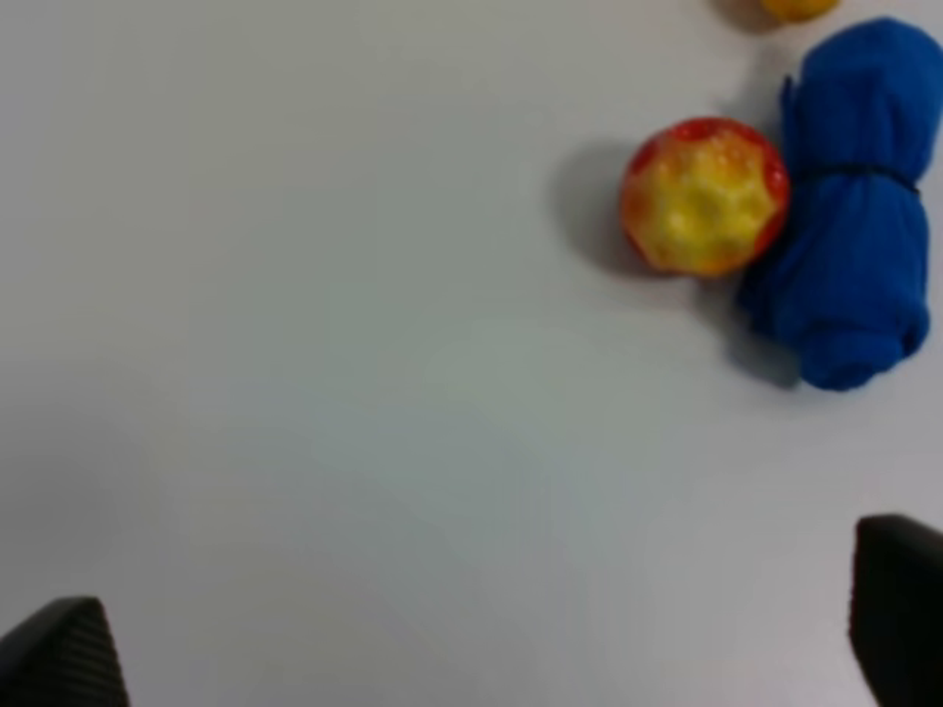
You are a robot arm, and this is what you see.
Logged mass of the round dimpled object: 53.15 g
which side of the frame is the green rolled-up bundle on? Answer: right side, but it's blue, not green
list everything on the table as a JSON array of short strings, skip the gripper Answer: ["red and yellow dimpled round object", "rolled blue cloth with black band", "orange-yellow object cut off at top edge"]
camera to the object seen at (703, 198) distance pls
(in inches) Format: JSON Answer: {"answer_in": 14.1}
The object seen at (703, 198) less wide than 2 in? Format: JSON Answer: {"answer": false}
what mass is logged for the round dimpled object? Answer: 53.15 g
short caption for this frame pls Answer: Round object beside banded blue cloth
